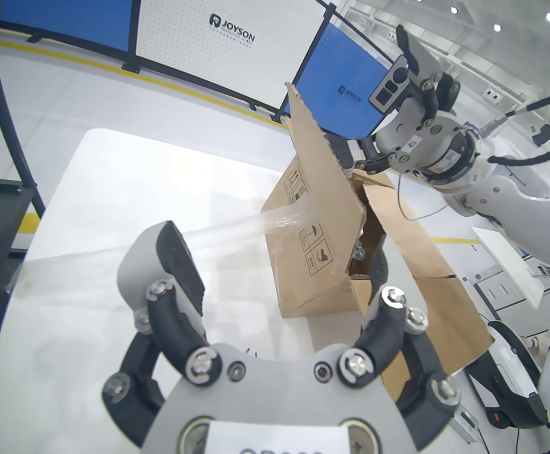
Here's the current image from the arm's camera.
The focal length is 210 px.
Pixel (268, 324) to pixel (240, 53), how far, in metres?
Straight line: 2.407 metres.
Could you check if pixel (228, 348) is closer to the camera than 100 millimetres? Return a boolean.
True
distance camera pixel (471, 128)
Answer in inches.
The depth is 8.3 inches.
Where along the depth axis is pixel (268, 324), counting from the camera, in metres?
I'd estimate 0.327 metres.
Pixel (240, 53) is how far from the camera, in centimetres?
Somewhere near 188.0 centimetres.
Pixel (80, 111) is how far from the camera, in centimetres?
It's 121.4 centimetres away.
